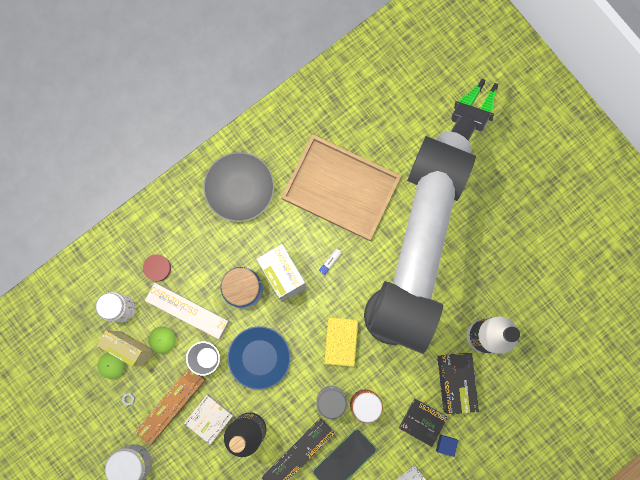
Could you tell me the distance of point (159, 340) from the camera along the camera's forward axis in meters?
1.914

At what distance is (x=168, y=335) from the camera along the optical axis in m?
1.929

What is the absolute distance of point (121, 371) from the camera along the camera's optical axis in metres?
1.933

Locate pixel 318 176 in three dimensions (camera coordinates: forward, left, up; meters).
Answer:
(2.019, 0.004, 0.148)

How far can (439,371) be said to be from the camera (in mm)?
1958

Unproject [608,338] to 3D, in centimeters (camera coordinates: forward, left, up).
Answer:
(197.7, -65.9, -22.5)

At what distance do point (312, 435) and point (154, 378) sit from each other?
1.252 ft

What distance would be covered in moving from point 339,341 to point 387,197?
0.348 metres

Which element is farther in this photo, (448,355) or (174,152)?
(174,152)

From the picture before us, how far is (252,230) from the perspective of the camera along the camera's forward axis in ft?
6.585

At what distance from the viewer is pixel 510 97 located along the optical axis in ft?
6.710

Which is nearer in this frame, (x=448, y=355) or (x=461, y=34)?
(x=448, y=355)

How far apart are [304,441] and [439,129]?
0.782 m

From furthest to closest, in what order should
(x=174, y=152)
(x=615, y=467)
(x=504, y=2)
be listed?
(x=174, y=152), (x=504, y=2), (x=615, y=467)

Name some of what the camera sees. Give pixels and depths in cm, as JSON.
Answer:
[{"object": "box", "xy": [300, 452], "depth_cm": 190.9}, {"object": "tray", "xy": [341, 187], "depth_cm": 201.6}]

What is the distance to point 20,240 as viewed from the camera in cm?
271.5

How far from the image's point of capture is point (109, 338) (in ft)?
5.989

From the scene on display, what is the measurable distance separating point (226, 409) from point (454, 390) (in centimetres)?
51.0
